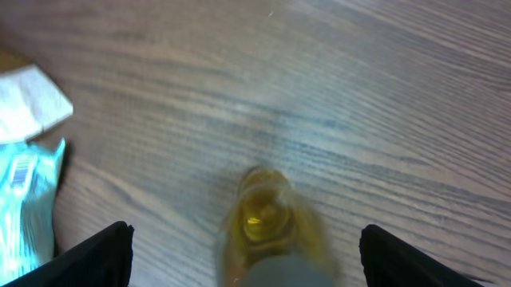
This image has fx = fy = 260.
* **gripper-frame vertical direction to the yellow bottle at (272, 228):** down
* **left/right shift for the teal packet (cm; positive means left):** 17
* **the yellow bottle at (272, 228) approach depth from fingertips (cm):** 9
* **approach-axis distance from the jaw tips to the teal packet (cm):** 9
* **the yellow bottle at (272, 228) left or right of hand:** right
